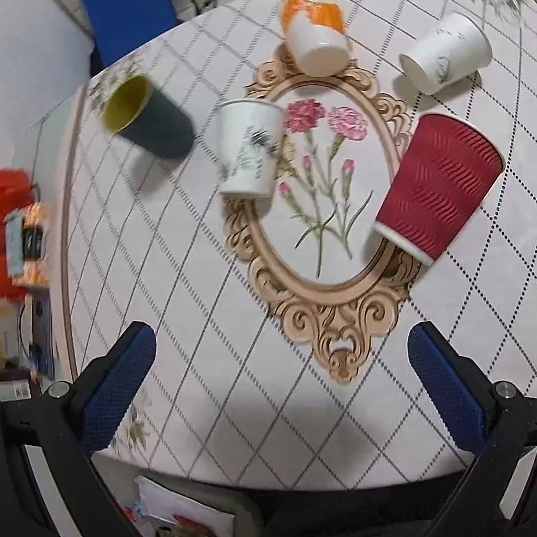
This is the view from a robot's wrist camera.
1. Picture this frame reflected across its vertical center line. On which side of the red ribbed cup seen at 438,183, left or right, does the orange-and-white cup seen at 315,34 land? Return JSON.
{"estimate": "right"}
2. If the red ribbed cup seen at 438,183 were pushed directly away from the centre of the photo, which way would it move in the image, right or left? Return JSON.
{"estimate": "right"}
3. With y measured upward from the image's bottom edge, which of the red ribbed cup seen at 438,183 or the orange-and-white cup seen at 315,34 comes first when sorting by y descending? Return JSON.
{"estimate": "the orange-and-white cup"}
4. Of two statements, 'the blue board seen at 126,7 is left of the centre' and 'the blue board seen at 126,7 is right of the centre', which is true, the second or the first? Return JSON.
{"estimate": "the first"}
